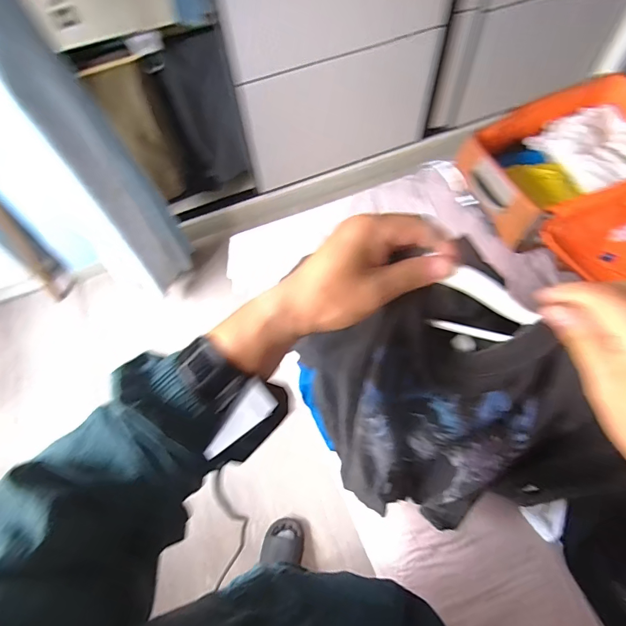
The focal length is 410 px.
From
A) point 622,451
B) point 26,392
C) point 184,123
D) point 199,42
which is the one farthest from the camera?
point 26,392

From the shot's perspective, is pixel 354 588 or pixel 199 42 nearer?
pixel 354 588

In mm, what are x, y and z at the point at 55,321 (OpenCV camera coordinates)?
(-1129, 39, 1801)

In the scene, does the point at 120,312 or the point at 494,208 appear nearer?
the point at 494,208

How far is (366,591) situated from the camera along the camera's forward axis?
1.303 ft

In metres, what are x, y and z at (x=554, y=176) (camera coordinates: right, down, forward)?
(0.749, -0.423, 1.274)

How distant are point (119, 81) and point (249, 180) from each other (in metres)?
0.645

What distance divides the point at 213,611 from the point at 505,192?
1.199 metres

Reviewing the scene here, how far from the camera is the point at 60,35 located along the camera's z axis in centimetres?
111.0

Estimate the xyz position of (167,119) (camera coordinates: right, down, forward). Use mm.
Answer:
(-543, -721, 1532)

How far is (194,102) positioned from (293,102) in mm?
372

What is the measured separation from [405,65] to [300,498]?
164.0 cm

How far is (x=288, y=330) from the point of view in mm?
298

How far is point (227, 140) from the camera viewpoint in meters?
1.694

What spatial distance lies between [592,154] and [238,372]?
144.4 centimetres

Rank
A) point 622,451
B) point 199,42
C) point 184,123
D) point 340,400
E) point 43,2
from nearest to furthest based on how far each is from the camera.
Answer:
point 622,451
point 340,400
point 43,2
point 199,42
point 184,123

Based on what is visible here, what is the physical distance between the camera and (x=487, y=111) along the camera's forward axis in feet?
6.318

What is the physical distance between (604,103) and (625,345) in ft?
4.767

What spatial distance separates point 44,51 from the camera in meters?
1.051

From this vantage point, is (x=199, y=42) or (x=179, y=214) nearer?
(x=199, y=42)

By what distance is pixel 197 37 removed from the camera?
1.338 meters

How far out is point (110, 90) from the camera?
1.308 meters

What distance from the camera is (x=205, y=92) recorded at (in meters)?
1.513
